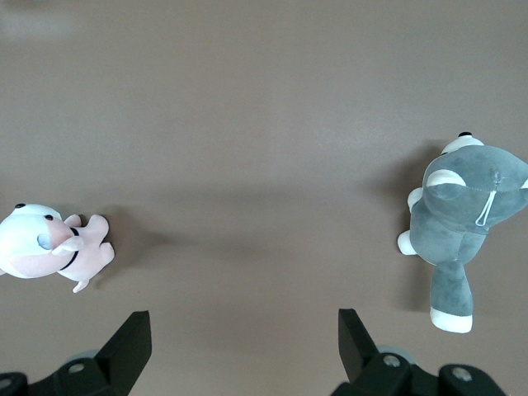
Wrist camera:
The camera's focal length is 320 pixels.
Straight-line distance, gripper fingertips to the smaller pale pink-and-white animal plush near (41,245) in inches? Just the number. 16.8
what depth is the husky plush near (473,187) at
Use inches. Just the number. 14.5
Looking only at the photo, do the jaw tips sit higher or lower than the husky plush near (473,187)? lower
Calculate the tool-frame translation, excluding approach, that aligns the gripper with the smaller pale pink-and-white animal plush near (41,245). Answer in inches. 12.2 left, then 1.6 down
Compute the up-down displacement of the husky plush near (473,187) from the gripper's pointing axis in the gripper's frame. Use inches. 1.9 up
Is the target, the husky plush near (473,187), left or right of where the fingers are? right
